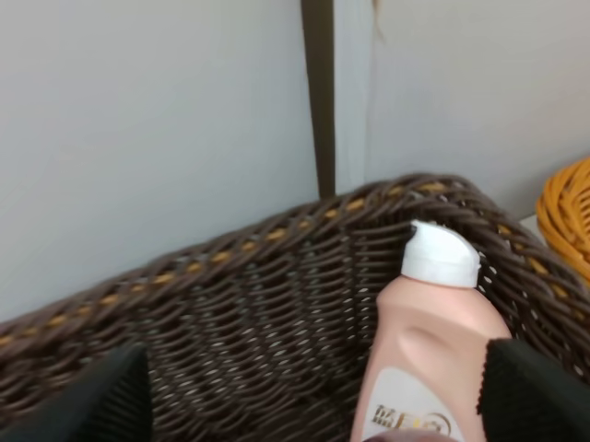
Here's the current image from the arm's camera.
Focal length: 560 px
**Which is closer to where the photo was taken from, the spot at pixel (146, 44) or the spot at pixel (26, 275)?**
Looks like the spot at pixel (146, 44).

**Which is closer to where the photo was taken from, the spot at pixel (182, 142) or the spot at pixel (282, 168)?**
Looks like the spot at pixel (182, 142).

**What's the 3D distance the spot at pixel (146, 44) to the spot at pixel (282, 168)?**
It's about 112 mm.

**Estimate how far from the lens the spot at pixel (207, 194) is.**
Around 312 mm.

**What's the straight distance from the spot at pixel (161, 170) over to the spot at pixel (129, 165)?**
roughly 17 mm

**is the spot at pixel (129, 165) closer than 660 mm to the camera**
Yes.

